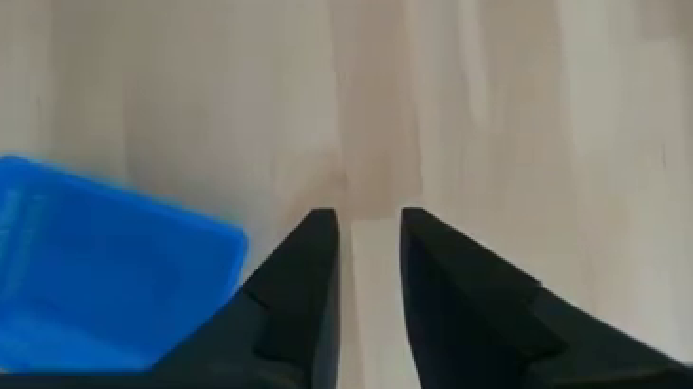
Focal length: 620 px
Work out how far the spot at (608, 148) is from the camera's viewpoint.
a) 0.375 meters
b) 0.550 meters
a
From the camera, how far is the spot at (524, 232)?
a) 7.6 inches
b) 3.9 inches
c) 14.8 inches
c
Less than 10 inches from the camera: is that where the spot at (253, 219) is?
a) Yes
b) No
b
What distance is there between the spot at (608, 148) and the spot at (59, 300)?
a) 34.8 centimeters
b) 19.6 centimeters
a
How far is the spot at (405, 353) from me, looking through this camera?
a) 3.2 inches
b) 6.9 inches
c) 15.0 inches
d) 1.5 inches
c
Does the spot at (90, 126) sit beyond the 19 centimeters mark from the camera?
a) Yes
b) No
a
